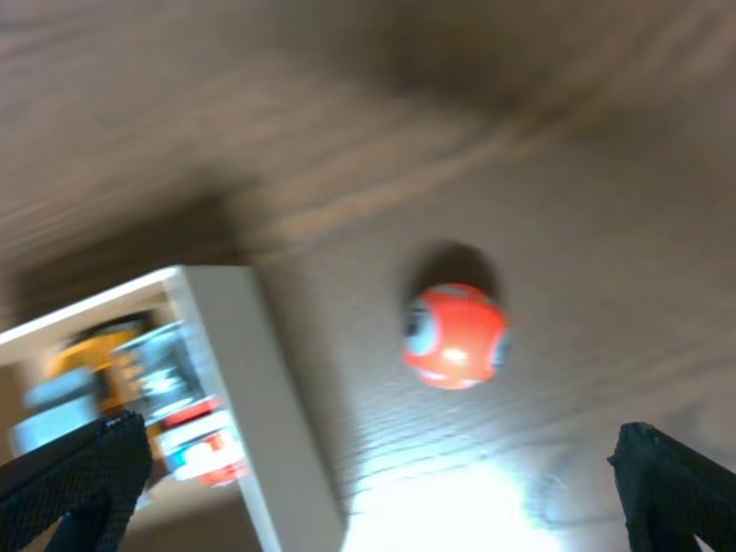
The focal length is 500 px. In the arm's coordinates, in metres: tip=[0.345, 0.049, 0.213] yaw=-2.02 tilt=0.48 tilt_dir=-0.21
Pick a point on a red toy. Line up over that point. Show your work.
Red toy: at (459, 322)
Going straight down, the gripper lands at: (416, 350)
Error right in the picture ≈ 0.022 m
Error up in the picture ≈ 0.016 m
Picture right, in the arm's axes = (cos(yaw), sin(yaw)) = (cos(-2.02), sin(-2.02)) = (-0.434, -0.901)
Picture up, in the arm's axes = (-sin(yaw), cos(yaw)) = (0.901, -0.434)
Move = error right × picture right + error up × picture up = 0.022 × (-0.434, -0.901) + 0.016 × (0.901, -0.434) = (0.005, -0.027) m
Target = tip + move = (0.345, 0.049) + (0.005, -0.027) = (0.350, 0.022) m
Distance to move = √(0.005² + (-0.027)²) = 0.027 m
Lined up before the move (within 0.02 m)? 0.027 ≥ 0.02, so no
